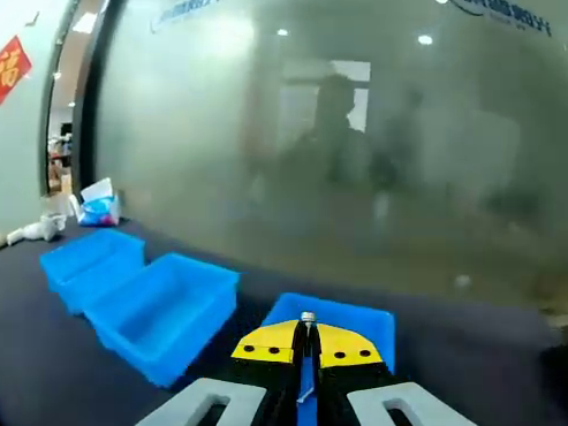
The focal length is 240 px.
Operator: please estimate depth for point (x=216, y=134)
Robot: 415 mm
Operator: How far into the scene is point (x=125, y=342), counting from the camera?
Robot: 156 mm
Operator: How much farther away does point (x=249, y=204) sit than point (x=150, y=366)?
Robot: 268 mm
Operator: Along the viewing direction, how far away is point (x=401, y=21)?
Robot: 250 mm
Operator: I'd like the distance from the camera to point (x=260, y=52).
Robot: 346 mm
Operator: What distance separates point (x=497, y=231) from the camera?
Robot: 270 mm
